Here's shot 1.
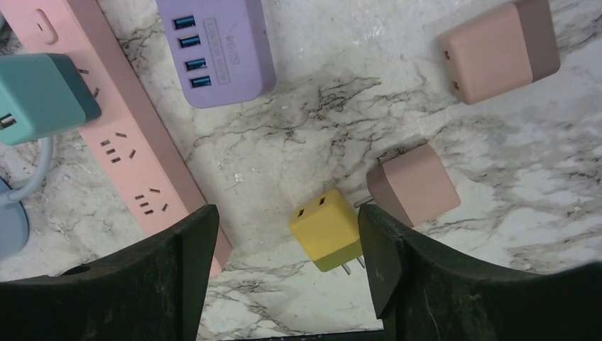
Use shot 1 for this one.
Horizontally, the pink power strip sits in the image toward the left.
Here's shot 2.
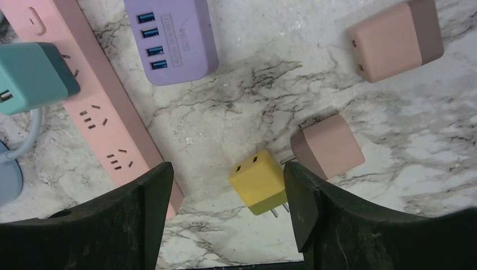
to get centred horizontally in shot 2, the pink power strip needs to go right.
